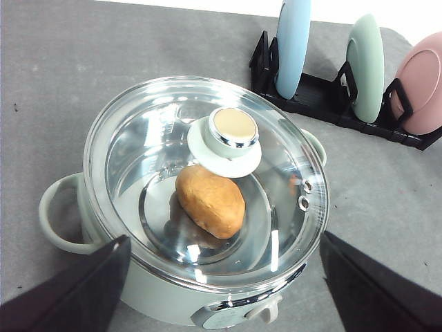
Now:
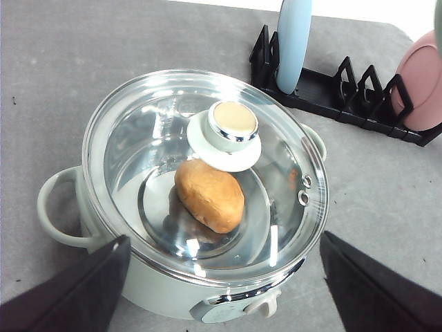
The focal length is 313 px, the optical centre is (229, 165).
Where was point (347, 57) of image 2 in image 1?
[346, 62]
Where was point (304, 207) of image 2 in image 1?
[304, 212]
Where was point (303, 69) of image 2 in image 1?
[303, 74]
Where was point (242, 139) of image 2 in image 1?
[242, 145]
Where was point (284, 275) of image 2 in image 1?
[285, 281]
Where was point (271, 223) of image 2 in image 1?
[272, 228]
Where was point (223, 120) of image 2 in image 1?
[223, 126]
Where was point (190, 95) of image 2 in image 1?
[190, 101]
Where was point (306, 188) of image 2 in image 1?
[307, 193]
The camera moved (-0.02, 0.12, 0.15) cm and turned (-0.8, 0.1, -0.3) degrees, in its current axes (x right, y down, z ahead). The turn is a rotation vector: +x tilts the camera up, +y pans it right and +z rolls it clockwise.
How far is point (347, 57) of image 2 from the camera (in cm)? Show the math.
Match in image 1: (346, 62)
Lens distortion: small
Without the rotation = (346, 62) rotated by (0.8, -0.1, 0.3) degrees = (346, 58)
Disparity in x = 346 - 347 = -1 px, too small to triangulate
Depth ≈ 65.1 cm
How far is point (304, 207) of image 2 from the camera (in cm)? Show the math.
Match in image 1: (304, 212)
Lens distortion: small
Without the rotation = (304, 212) rotated by (0.8, -0.1, 0.3) degrees = (303, 208)
Disparity in x = 303 - 304 = -1 px, too small to triangulate
Depth ≈ 32.7 cm
